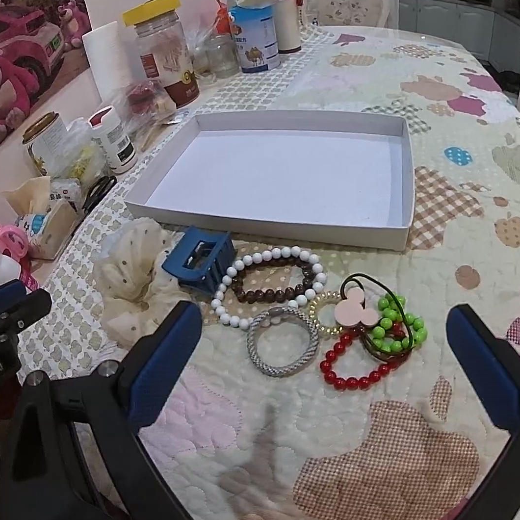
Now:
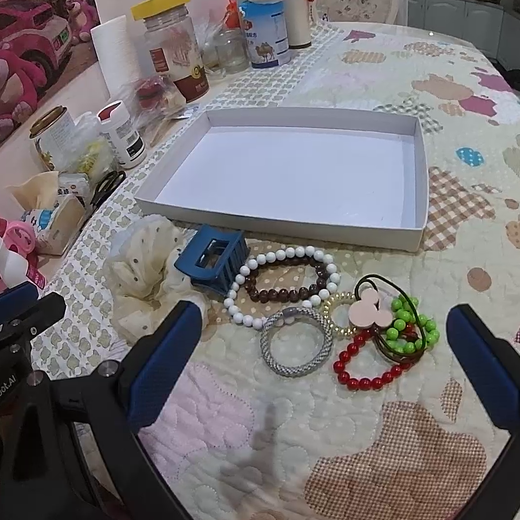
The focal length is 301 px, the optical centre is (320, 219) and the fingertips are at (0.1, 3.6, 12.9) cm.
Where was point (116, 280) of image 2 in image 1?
[106, 283]
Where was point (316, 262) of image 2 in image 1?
[302, 262]
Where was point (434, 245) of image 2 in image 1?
[421, 243]
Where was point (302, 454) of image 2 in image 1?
[290, 454]
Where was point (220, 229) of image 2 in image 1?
[207, 231]
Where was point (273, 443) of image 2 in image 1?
[260, 444]
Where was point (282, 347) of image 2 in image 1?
[268, 347]
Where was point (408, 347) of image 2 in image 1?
[395, 346]
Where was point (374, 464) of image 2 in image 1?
[363, 464]
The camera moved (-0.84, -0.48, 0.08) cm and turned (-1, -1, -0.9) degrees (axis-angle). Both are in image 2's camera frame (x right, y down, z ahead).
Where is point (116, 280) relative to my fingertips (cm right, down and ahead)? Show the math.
In image 1: (106, 283)
Lens distortion: too large to triangulate
Estimated depth ≈ 23.6 cm
Right of the camera ≈ -19.6 cm
Down from the camera ≈ 5.9 cm
From the fingertips = (right, down, depth) − fingertips = (-19.6, 5.9, 23.6) − (0.1, 3.6, 12.9) = (-19.7, 2.3, 10.7) cm
If I closed now, would that point be between the fingertips? no
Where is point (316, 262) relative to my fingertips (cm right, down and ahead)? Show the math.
In image 1: (302, 262)
Lens distortion: small
Corrected for the turn = (302, 262) rotated by (1, 1, 0.9) degrees = (307, 256)
Shift in x = 307 − 316 = -9 px, too small to triangulate
Estimated depth ≈ 27.7 cm
Right of the camera = (x − centre x) × depth ÷ focal length = (316 − 320) × 27.7 ÷ 301 = -0.4 cm
Down from the camera = (y − centre y) × depth ÷ focal length = (262 − 219) × 27.7 ÷ 301 = 4.0 cm
From the fingertips = (right, down, depth) − fingertips = (-0.4, 4.0, 27.7) − (0.1, 3.6, 12.9) = (-0.5, 0.4, 14.8) cm
If I closed now, would that point be between the fingertips? no
